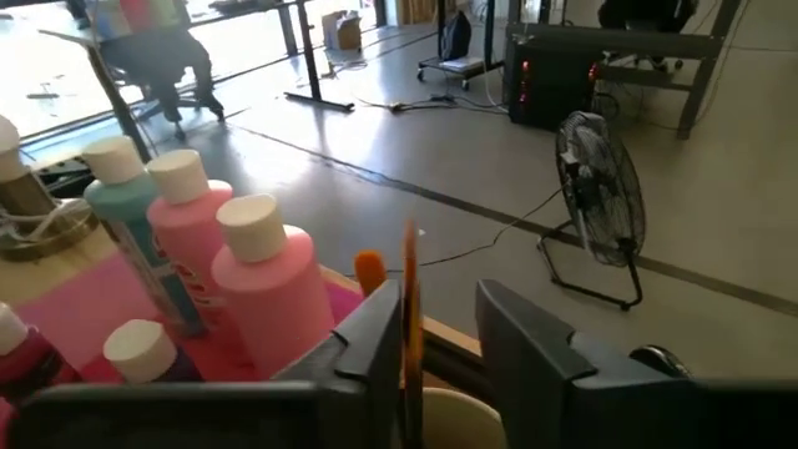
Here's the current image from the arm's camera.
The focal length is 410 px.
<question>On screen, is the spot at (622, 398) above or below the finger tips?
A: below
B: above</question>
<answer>A: below</answer>
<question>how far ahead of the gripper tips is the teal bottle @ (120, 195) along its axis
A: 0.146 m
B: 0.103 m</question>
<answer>A: 0.146 m</answer>
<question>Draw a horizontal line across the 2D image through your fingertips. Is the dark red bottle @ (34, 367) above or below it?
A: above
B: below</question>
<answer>B: below</answer>
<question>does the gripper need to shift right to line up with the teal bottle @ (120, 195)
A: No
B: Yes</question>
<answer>A: No</answer>
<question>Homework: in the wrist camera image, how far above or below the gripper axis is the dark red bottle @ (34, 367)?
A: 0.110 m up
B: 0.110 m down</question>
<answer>B: 0.110 m down</answer>
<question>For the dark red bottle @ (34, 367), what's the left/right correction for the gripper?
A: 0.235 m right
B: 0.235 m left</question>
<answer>B: 0.235 m left</answer>
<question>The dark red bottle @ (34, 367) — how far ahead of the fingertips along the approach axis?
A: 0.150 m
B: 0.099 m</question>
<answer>B: 0.099 m</answer>
